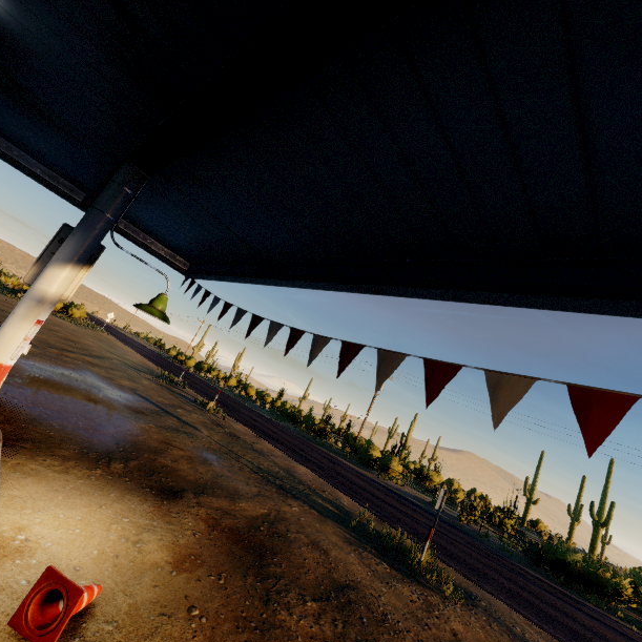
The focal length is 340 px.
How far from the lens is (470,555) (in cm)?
1151

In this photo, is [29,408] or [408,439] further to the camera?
[408,439]

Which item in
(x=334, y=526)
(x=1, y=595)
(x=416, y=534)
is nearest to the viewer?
(x=1, y=595)

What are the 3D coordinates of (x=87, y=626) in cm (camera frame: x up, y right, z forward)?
(-263, -201, 293)

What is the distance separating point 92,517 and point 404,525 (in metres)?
9.85

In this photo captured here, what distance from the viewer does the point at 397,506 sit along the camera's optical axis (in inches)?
566

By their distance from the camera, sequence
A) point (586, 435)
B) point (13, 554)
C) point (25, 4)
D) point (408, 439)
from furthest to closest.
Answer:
1. point (408, 439)
2. point (13, 554)
3. point (25, 4)
4. point (586, 435)

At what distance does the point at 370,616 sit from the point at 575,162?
20.0 feet

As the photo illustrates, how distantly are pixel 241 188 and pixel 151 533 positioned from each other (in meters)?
4.64

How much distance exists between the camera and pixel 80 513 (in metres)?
4.40

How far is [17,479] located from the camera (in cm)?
454

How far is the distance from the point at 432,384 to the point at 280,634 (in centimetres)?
353

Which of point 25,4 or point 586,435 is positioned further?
point 25,4

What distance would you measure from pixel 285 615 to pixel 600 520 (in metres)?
42.1

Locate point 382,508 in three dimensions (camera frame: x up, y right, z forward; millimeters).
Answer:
(-6956, 2308, 12573)

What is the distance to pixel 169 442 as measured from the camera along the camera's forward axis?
9.02m

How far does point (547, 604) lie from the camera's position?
9752 mm

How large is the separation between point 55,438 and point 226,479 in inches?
141

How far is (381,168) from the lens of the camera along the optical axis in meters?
2.52

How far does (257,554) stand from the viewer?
17.5 ft

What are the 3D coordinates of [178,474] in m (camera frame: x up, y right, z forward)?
(-3.21, -3.00, 7.09)

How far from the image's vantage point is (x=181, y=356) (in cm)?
5331

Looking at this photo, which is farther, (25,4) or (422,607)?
(422,607)
